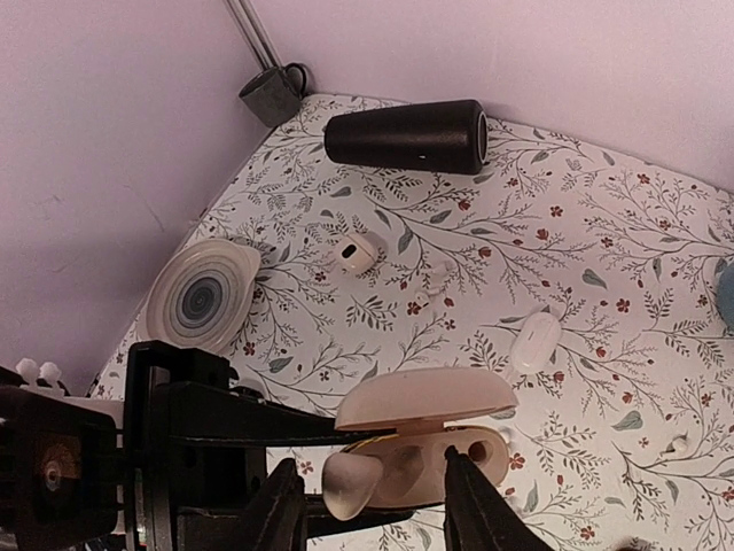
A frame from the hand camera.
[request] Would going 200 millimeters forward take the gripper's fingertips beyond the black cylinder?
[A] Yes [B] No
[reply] [B] No
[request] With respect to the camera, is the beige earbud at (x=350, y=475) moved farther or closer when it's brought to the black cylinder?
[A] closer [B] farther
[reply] [B] farther
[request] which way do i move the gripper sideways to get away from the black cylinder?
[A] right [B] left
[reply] [B] left
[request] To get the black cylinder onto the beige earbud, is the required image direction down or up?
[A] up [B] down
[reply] [B] down
